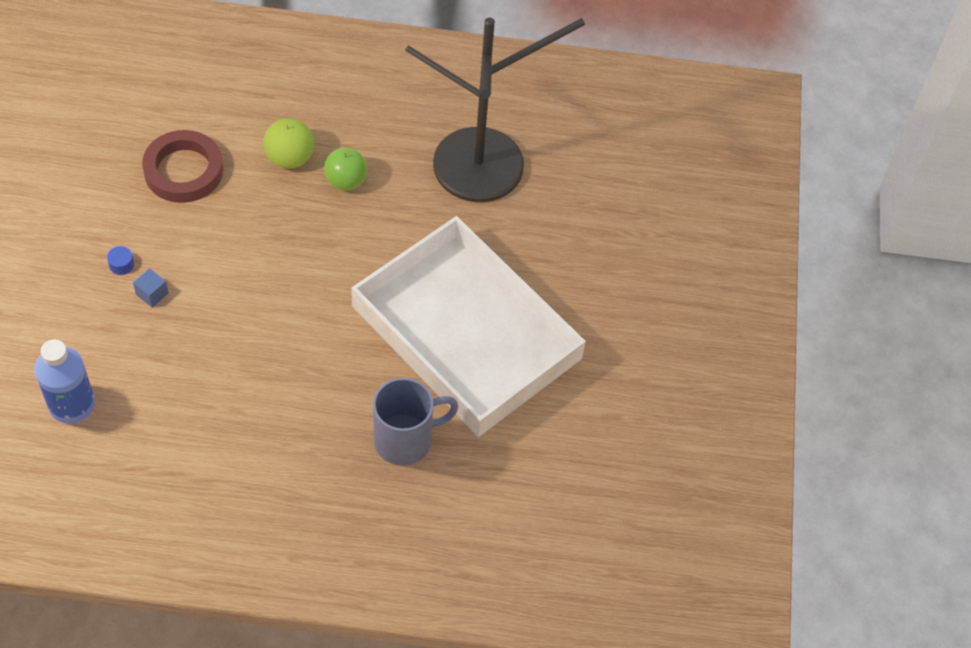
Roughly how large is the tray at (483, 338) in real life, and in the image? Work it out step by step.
Actual size ≈ 27.5 cm
Edges: (401, 253), (536, 393)
Size in pixels = √((536 - 401)² + (393 - 253)²) = 194 px
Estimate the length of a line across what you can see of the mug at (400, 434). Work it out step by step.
Actual size ≈ 11.2 cm
Edges: (388, 462), (423, 386)
Size in pixels = √((423 - 388)² + (462 - 386)²) = 84 px
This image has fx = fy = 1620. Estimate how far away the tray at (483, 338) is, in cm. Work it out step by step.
Depth = focal length × actual size / size in pixels = 1620 × 27.5 / 194 = 229.6 cm
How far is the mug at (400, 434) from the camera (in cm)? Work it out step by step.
Depth = focal length × actual size / size in pixels = 1620 × 11.2 / 84 = 216.0 cm
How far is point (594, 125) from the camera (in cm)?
241.5
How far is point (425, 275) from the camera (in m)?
2.256
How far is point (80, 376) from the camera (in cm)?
204.4
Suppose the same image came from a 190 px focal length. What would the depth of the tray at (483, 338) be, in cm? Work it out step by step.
Depth = focal length × actual size / size in pixels = 190 × 27.5 / 194 = 26.9 cm
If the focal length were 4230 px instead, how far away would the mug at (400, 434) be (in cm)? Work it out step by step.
Depth = focal length × actual size / size in pixels = 4230 × 11.2 / 84 = 564.0 cm
